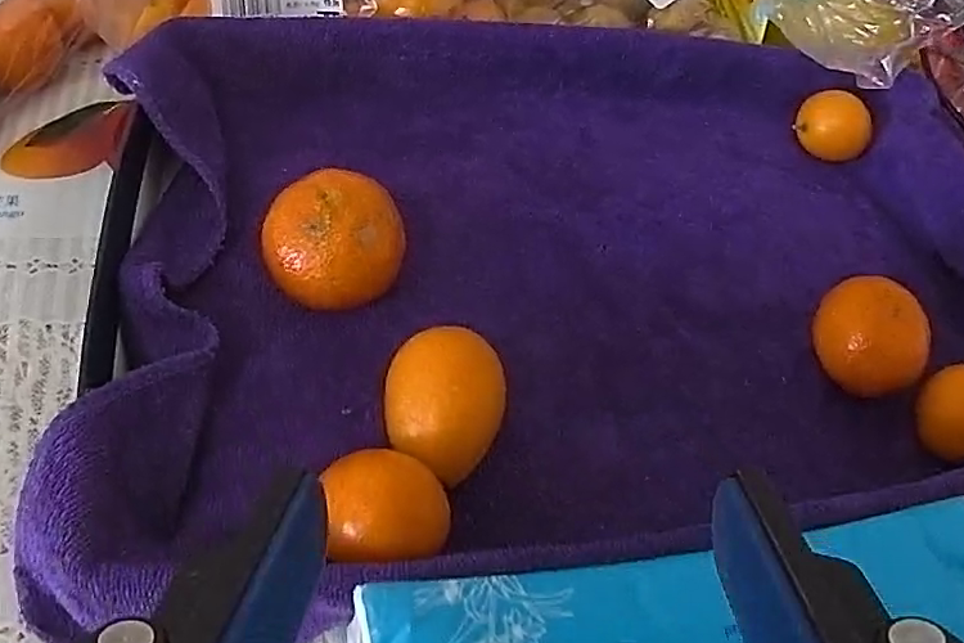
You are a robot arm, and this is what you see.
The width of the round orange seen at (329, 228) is 4.2 centimeters.
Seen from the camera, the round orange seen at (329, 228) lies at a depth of 21.8 centimeters.
